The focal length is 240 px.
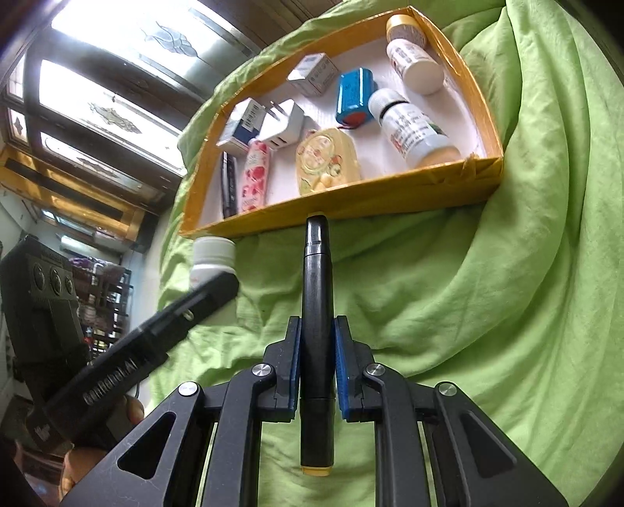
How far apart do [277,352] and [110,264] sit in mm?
3632

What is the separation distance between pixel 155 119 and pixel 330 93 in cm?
151.1

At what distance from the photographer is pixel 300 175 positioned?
17.5 centimetres

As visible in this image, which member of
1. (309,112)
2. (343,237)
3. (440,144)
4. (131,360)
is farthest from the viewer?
(309,112)

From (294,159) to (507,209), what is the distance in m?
0.189

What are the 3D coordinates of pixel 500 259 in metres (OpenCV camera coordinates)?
(0.089, -0.002, 0.090)

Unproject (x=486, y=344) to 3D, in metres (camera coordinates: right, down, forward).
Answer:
(0.092, 0.043, 0.098)

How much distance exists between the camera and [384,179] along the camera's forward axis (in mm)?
112

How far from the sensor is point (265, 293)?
19.6 cm

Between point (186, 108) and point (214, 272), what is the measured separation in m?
1.429

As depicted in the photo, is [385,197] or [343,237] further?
[343,237]

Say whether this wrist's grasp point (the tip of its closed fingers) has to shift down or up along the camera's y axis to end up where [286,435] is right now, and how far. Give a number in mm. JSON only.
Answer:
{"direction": "down", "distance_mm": 86}

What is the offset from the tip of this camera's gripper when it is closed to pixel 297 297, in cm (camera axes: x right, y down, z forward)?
(-1.3, -1.1, 5.3)

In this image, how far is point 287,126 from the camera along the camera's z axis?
0.203m

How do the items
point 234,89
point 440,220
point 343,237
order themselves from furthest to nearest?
point 234,89
point 343,237
point 440,220

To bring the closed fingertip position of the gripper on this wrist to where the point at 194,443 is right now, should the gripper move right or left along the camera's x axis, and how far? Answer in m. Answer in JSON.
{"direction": "left", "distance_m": 0.035}

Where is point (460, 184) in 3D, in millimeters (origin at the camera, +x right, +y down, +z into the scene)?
(75, -41, 102)

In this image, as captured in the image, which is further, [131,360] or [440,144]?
[440,144]

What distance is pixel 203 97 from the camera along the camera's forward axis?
3.195 feet

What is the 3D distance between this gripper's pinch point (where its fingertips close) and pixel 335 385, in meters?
0.037

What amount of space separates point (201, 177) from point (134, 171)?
200.4 cm

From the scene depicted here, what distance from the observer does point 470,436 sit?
45 mm

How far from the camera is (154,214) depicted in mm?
2323

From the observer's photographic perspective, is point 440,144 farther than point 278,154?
No

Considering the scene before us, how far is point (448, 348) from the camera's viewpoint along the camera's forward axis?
106 millimetres

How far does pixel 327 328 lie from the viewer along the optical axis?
4.25 inches

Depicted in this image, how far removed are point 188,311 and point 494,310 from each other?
6.30 inches
